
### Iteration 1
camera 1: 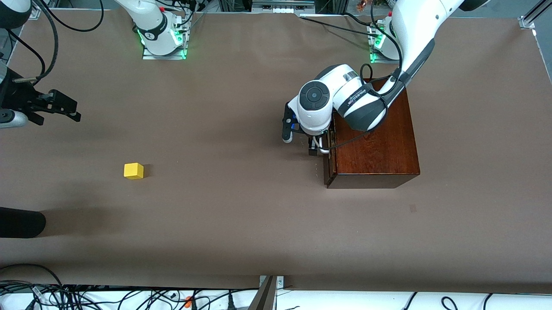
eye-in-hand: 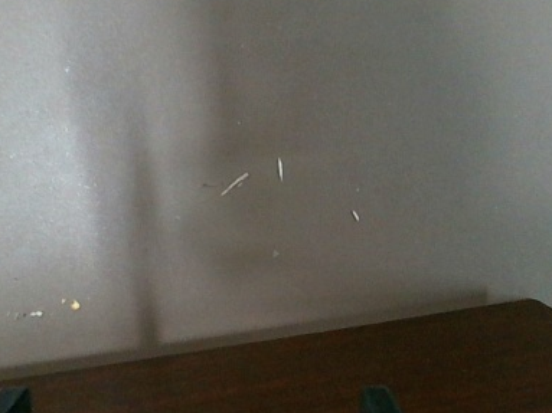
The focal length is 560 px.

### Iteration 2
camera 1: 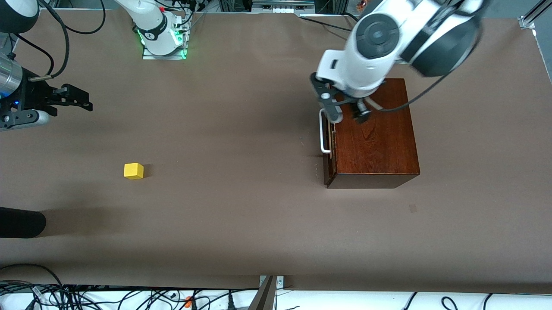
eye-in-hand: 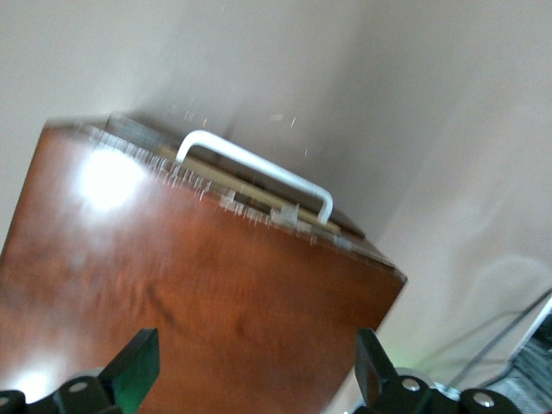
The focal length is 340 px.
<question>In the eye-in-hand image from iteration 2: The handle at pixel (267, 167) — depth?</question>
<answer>The distance between the lens and the handle at pixel (267, 167) is 332 mm.</answer>
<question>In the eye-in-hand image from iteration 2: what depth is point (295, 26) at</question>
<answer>The camera is separated from point (295, 26) by 441 mm.</answer>
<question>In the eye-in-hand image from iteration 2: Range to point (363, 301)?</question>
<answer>Point (363, 301) is at a depth of 333 mm.</answer>
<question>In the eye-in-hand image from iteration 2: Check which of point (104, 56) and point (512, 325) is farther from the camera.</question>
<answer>Comparing how far point (104, 56) and point (512, 325) are from the camera, the farther is point (512, 325).</answer>
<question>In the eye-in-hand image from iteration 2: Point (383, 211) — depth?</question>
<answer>The depth at point (383, 211) is 538 mm.</answer>
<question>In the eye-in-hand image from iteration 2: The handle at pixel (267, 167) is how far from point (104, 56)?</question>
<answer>The distance from point (104, 56) to the handle at pixel (267, 167) is 271 mm.</answer>
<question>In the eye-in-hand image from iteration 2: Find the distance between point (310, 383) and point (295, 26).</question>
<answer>Point (310, 383) and point (295, 26) are 436 mm apart.</answer>
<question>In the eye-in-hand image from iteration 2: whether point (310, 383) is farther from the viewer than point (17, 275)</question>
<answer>yes</answer>
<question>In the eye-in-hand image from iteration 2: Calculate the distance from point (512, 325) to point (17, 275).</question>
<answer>Point (512, 325) and point (17, 275) are 797 mm apart.</answer>
